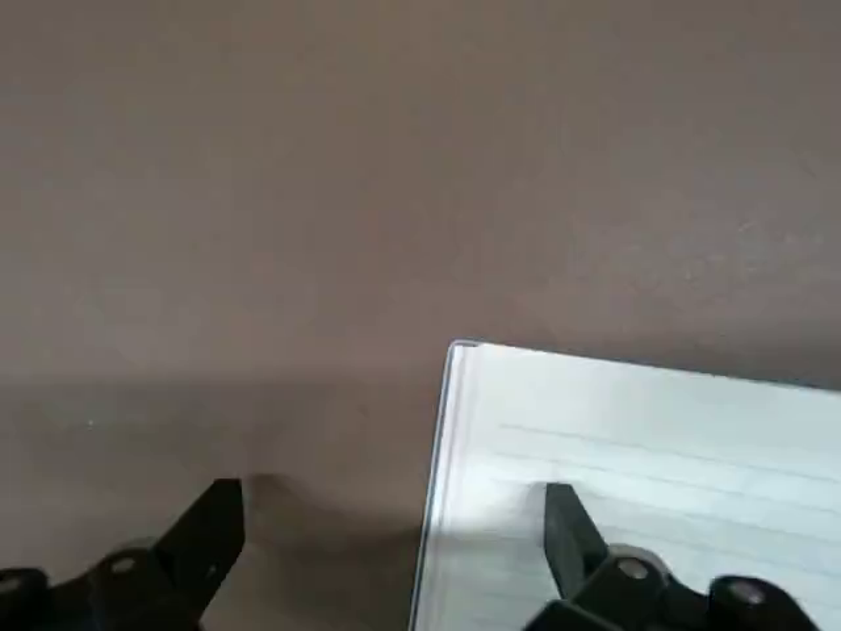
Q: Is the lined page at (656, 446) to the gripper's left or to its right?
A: right
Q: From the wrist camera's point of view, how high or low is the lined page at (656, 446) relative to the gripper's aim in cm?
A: up 1.8
